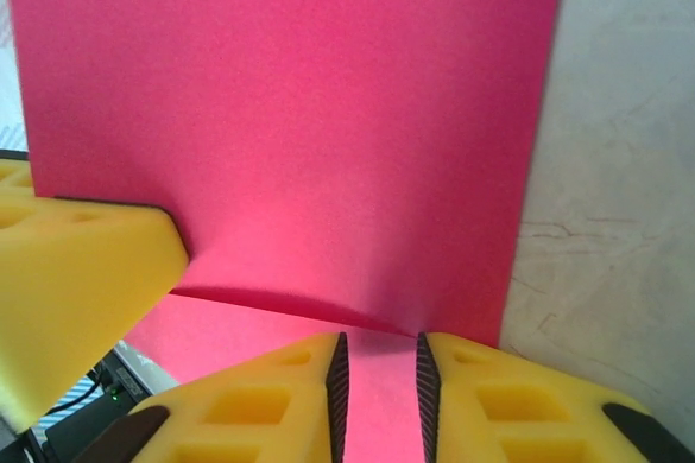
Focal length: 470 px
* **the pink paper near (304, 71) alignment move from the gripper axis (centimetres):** left: 1.4 / up: 5.4
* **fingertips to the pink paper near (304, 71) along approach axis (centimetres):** 1.2
